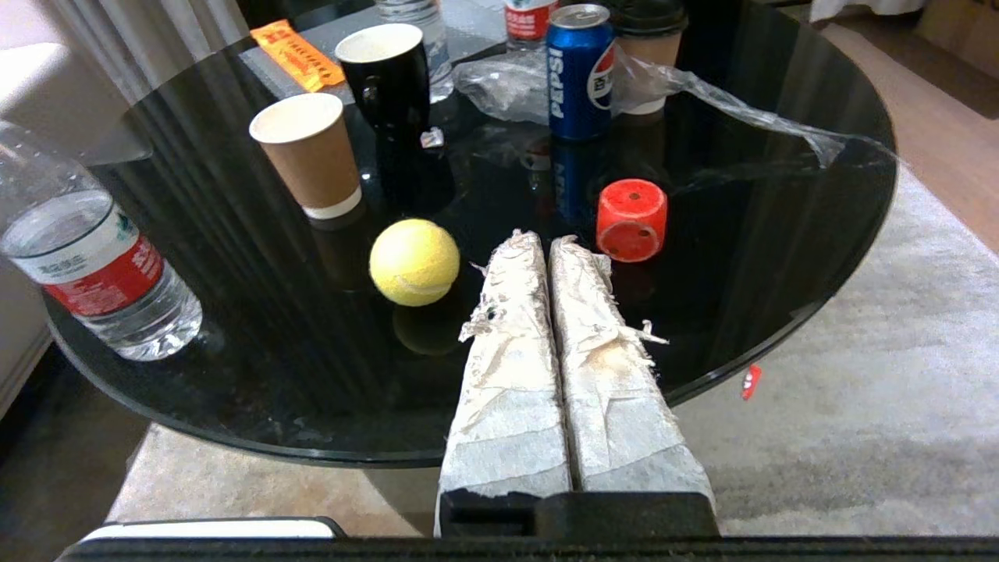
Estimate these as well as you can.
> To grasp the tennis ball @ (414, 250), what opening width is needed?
62 millimetres
